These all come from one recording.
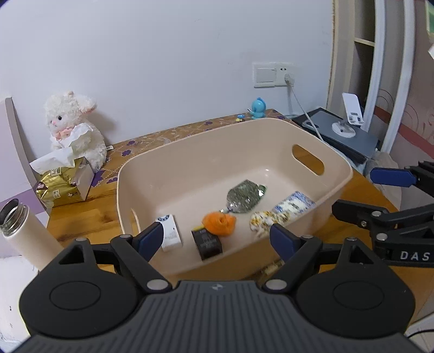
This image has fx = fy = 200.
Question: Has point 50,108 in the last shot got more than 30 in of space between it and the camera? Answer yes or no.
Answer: No.

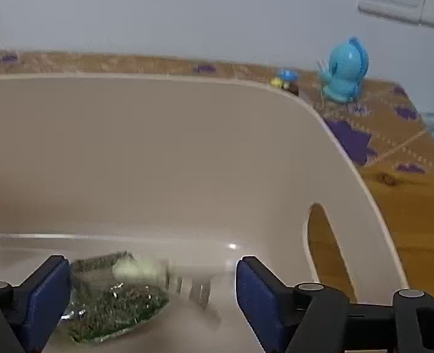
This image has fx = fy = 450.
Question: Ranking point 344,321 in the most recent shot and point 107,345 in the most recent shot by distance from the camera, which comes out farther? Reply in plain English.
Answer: Looks like point 107,345 in the most recent shot.

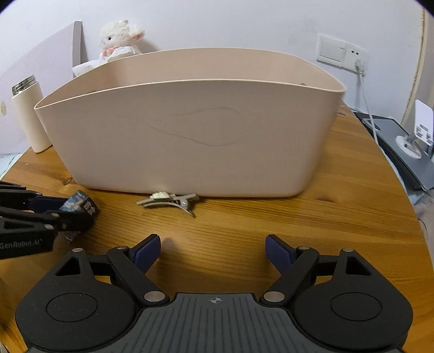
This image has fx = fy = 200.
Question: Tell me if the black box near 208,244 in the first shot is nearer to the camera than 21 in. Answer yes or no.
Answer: Yes.

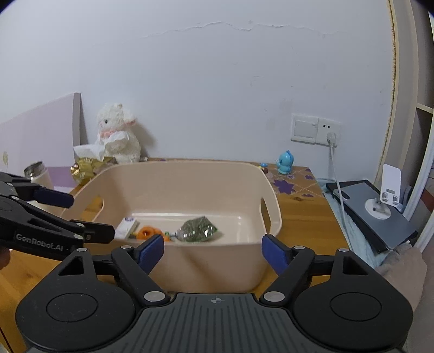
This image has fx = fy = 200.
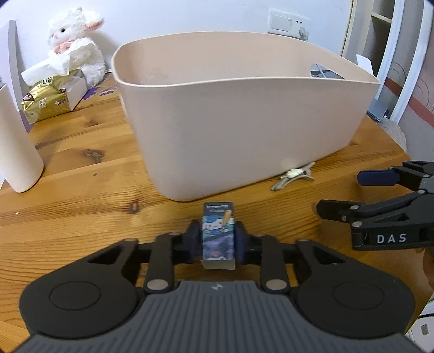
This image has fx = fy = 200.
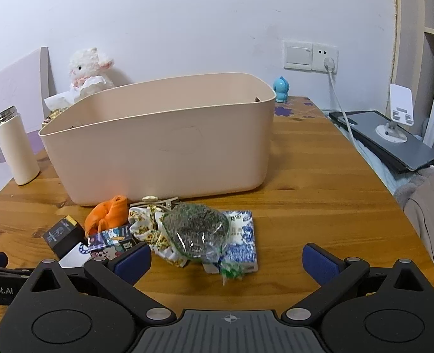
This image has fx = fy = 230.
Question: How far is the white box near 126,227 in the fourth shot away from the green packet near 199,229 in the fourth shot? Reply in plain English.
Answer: Around 5.8 in.

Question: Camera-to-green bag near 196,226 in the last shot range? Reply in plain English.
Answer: The depth is 7.7 in.

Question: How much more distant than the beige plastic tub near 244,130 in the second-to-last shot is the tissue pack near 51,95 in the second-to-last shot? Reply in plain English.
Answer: It's 5.7 in deeper.

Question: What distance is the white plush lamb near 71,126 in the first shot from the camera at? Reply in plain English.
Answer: 15.5 in.

